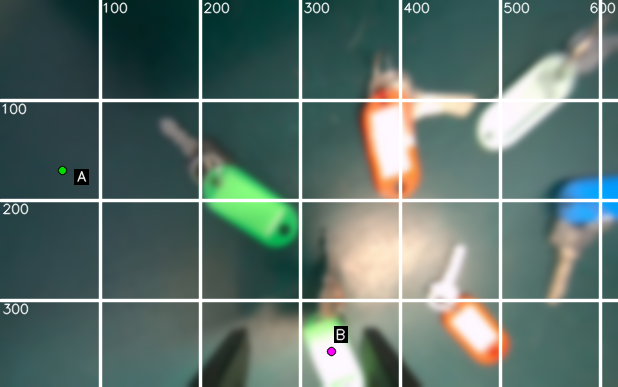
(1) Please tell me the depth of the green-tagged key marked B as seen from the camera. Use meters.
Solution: 0.12
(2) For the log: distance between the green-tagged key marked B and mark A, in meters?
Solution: 0.15
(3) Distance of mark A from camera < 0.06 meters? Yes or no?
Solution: no
